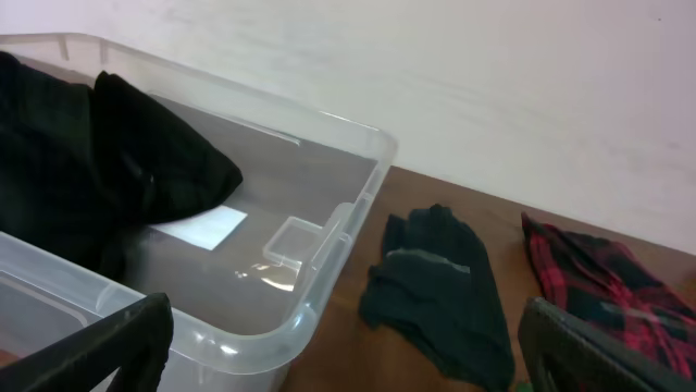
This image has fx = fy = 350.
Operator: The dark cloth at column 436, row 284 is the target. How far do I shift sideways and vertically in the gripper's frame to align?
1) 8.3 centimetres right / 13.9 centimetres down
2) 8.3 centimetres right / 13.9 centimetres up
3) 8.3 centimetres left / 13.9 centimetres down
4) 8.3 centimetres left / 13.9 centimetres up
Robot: 1
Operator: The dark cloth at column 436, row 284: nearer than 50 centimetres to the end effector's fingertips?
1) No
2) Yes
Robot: 2
